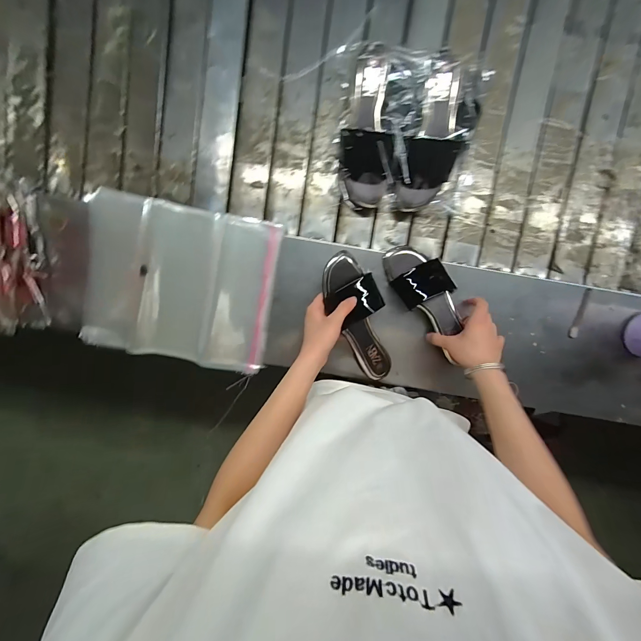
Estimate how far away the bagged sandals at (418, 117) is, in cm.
50.4
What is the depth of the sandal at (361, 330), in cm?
51.2
